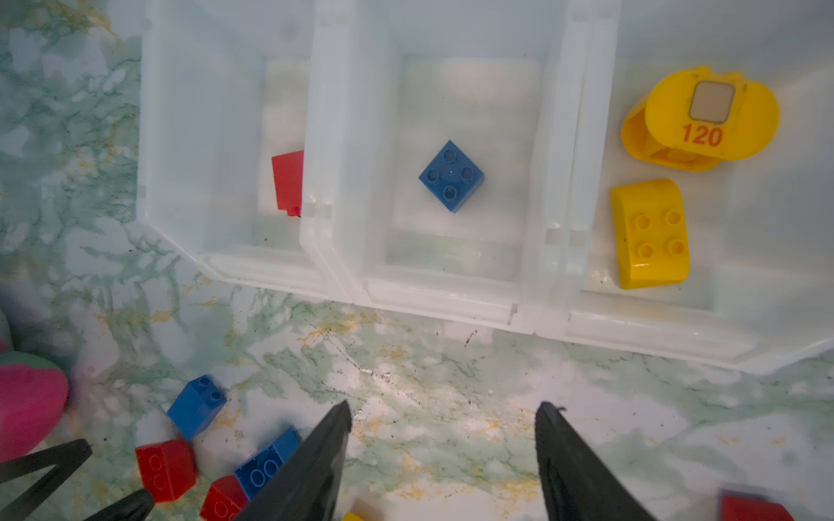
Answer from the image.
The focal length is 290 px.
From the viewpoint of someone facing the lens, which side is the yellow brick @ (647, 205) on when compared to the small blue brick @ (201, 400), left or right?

left

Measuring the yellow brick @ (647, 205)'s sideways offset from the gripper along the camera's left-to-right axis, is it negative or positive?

positive

